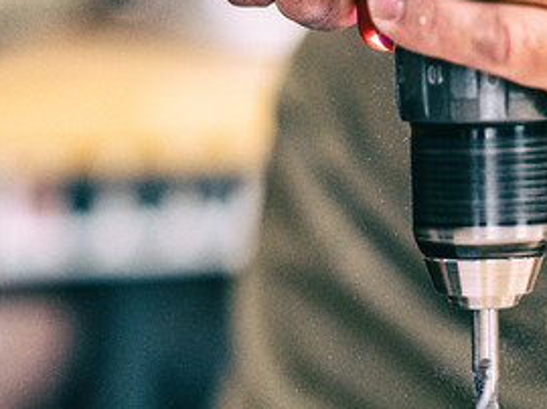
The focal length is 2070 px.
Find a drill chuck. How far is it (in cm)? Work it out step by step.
Pixel: (477, 179)
Endpoints: (456, 65), (501, 306)
Span in the image = sqrt((501 - 456)^2 + (306 - 65)^2) = 245 px
Actual span: about 7.5 cm
Distance from the camera = focal length * actual span / span in the image = 2070 * 7.5 / 245 = 63.4 cm
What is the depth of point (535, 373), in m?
0.896
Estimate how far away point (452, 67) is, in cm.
63.1
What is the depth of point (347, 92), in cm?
97.5
